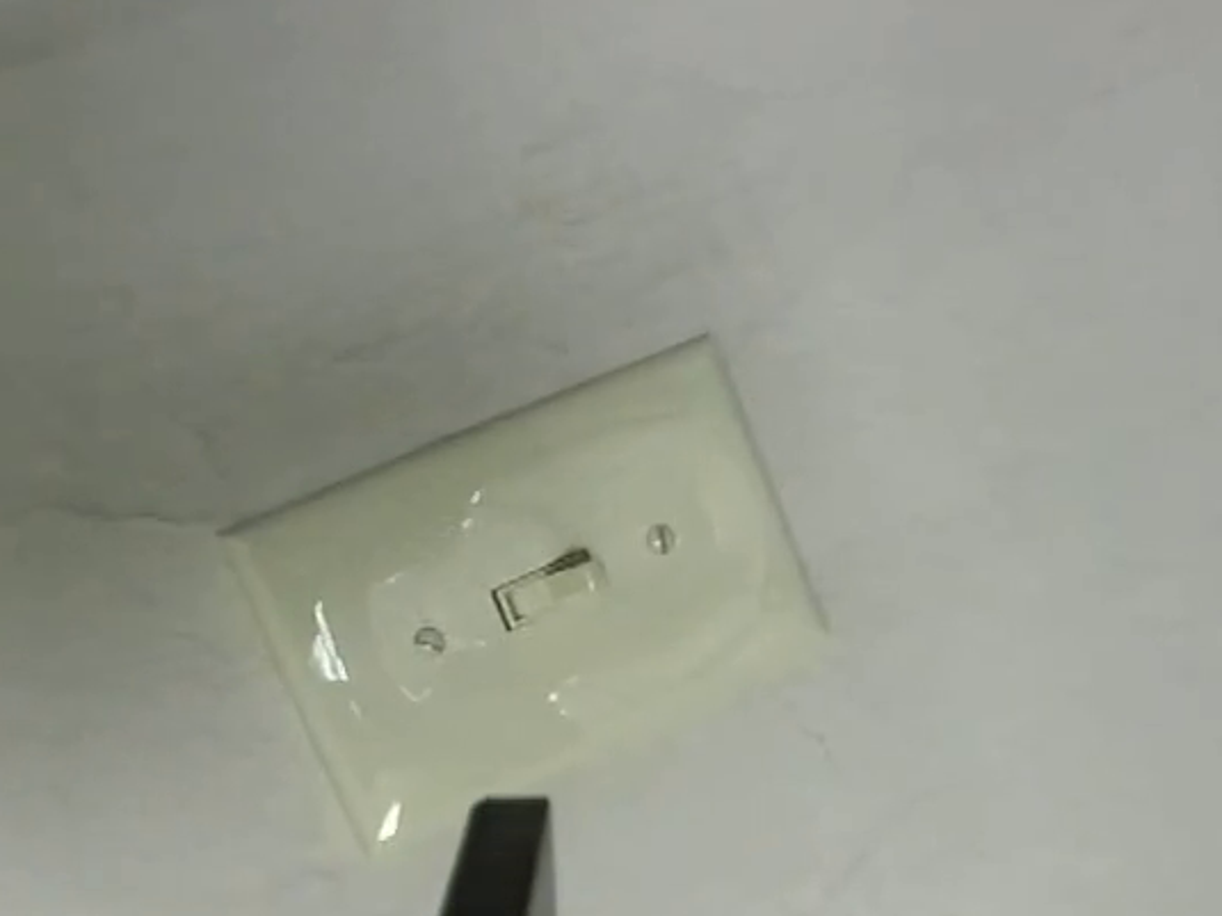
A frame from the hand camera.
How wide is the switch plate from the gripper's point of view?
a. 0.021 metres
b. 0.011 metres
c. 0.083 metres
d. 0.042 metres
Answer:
c.
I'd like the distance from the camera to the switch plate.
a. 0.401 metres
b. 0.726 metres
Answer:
a.
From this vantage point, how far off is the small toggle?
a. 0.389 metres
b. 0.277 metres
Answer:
a.
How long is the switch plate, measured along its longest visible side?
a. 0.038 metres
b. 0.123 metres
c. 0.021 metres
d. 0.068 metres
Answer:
b.
